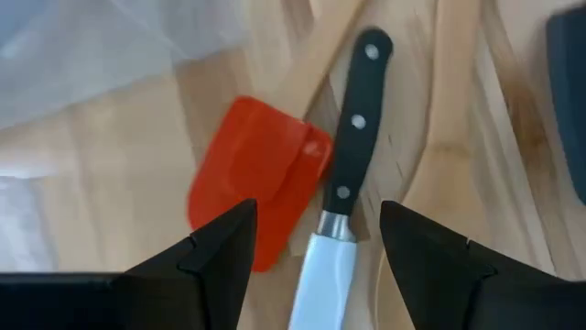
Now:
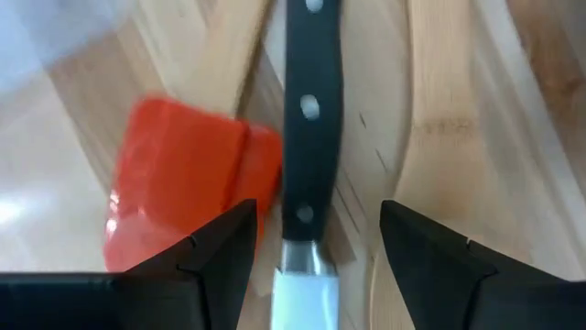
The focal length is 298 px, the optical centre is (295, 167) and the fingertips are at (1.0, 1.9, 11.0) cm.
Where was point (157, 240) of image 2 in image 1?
[232, 199]
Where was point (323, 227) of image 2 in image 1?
[353, 206]
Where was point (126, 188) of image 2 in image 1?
[214, 159]
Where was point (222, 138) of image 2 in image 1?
[291, 134]
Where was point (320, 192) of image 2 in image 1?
[355, 181]
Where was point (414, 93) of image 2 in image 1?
[429, 125]
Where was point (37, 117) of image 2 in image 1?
[158, 101]
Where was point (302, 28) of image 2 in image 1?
[360, 72]
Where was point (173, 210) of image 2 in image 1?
[246, 180]
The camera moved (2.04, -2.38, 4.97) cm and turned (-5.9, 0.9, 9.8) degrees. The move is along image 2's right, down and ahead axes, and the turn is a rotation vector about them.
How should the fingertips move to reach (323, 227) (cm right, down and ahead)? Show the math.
In image 1: (353, 206)
Lens distortion: small
Corrected for the turn = (353, 206) rotated by (5.9, -0.9, -9.8) degrees = (351, 165)
Parallax in y = 165 - 227 = -62 px
Pixels from centre = 165 - 167 = -2 px
Depth = (focal length · move down - pixels from centre · move ahead) / parallax = (298 · (-2.38) - (-2) · 4.97) / (-62) = (-709.24 - (-9.94)) / (-62) = -699.3 / (-62) = 11.3 cm
Right of the camera = (x - centre x) · depth / focal length = (323 - 295) · 11.3 / 298 = 1.1 cm
Down from the camera = (y - centre y) · depth / focal length = (227 - 167) · 11.3 / 298 = 2.3 cm
Offset = (right, down, depth) - fingertips = (1.1, 2.3, 11.3) - (1.0, 1.9, 11.0) = (0.1, 0.4, 0.3) cm
Is that point where the fingertips would close? yes
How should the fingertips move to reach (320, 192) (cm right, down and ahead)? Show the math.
In image 1: (355, 181)
Lens distortion: small
Corrected for the turn = (355, 181) rotated by (5.9, -0.9, -9.8) degrees = (349, 140)
Parallax in y = 140 - 192 = -52 px
Pixels from centre = 140 - 167 = -27 px
Depth = (focal length · move down - pixels from centre · move ahead) / parallax = (298 · (-2.38) - (-27) · 4.97) / (-52) = (-709.24 - (-134.19)) / (-52) = -575.05 / (-52) = 11.1 cm
Right of the camera = (x - centre x) · depth / focal length = (320 - 295) · 11.1 / 298 = 0.9 cm
Down from the camera = (y - centre y) · depth / focal length = (192 - 167) · 11.1 / 298 = 0.9 cm
Offset = (right, down, depth) - fingertips = (0.9, 0.9, 11.1) - (1.0, 1.9, 11.0) = (-0.1, -1.0, 0.1) cm
Is that point where the fingertips would close? yes
